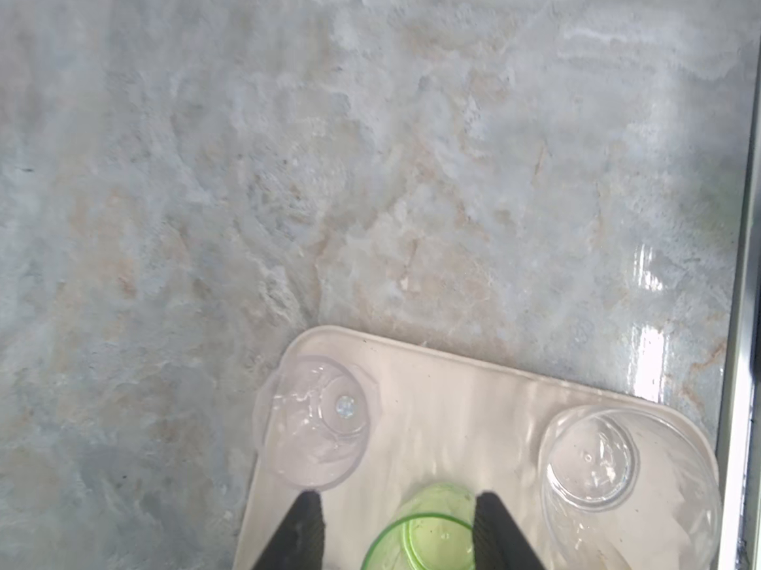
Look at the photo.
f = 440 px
Prompt: gripper has to go left to reach the tray seen at 463,390? True or false?
Response: False

Prompt: how far forward along the approach axis is the tray seen at 463,390 relative to the finger tips
Measure in mm. Roughly is fine. Don't use digits.
Response: One hundred fifty-three millimetres

